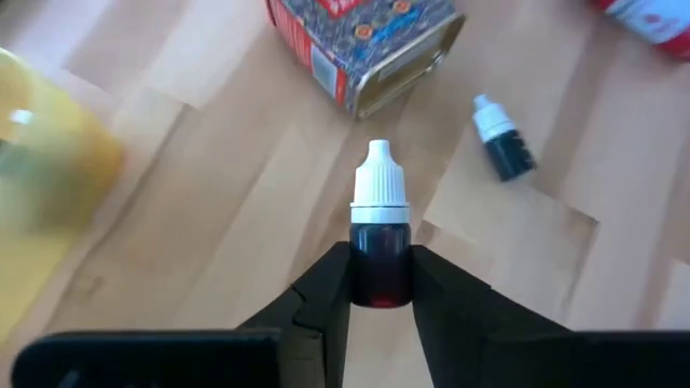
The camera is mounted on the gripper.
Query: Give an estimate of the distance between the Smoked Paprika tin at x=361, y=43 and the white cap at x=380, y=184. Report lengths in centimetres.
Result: I'd say 9 cm.
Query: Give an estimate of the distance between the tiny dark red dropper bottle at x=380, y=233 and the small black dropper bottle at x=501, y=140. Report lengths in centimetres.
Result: I'd say 12 cm.
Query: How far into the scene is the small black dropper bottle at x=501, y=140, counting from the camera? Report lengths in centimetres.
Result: Estimated at 18 cm.
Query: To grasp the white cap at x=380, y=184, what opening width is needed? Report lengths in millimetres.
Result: Around 14 mm across.
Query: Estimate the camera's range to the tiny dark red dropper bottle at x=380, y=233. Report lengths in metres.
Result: It's roughly 0.10 m from the lens.
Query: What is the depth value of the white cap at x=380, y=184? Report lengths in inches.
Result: Somewhere near 4 in.
